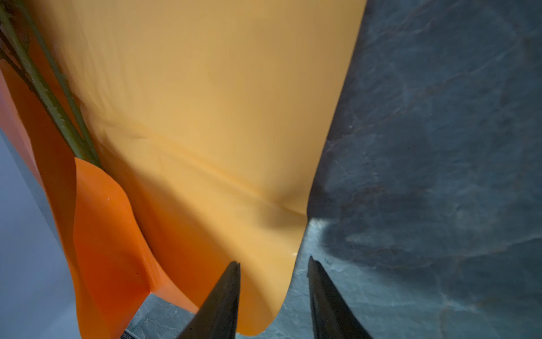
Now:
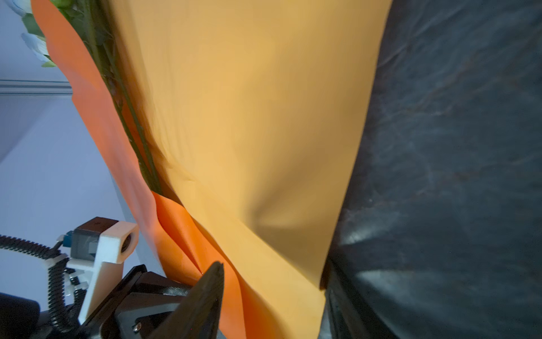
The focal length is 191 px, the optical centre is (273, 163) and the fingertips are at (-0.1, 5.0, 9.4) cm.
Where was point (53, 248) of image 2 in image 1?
out of view
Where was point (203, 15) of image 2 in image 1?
out of view
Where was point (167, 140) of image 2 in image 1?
[109, 88]
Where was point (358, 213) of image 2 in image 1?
[337, 142]
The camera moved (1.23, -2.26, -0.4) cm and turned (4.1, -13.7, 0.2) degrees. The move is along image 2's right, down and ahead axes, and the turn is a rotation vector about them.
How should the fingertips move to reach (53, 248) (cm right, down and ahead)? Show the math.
Same point in image 1: out of view, so can't triangulate
Estimated depth: about 18.7 cm
Right of the camera: about -21.7 cm
Down from the camera: about 7.9 cm
From the fingertips = (right, down, depth) - fingertips = (-21.7, 7.9, 18.7) - (-0.1, 5.0, 9.4) = (-21.6, 2.9, 9.3) cm
Is that point where the fingertips would close? no
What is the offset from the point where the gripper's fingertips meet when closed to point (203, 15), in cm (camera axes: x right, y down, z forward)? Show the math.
Same point in image 1: out of view, so can't triangulate
Estimated depth: about 8.1 cm
Right of the camera: about -3.0 cm
Down from the camera: about -5.9 cm
From the fingertips = (right, down, depth) - fingertips = (-3.0, -5.9, 8.1) - (-0.1, 5.0, 9.4) = (-2.9, -10.9, -1.3) cm
Is that point where the fingertips would close? no
